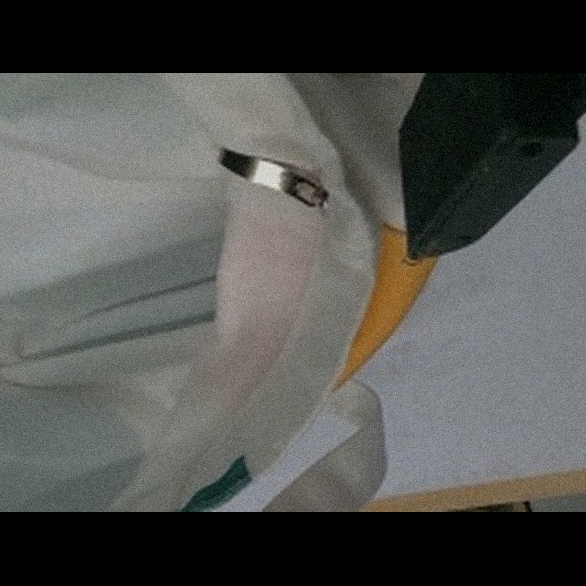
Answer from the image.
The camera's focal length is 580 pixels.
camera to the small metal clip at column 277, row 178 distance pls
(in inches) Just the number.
6.4
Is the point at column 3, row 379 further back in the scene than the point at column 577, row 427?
nope
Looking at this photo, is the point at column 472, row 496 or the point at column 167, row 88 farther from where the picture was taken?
point at column 472, row 496
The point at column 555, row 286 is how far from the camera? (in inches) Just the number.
10.7
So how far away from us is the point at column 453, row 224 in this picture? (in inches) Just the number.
3.4
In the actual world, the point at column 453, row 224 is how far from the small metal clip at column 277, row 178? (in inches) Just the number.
3.3
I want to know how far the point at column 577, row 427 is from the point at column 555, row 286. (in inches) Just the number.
5.5
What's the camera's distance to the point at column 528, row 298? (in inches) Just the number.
10.9
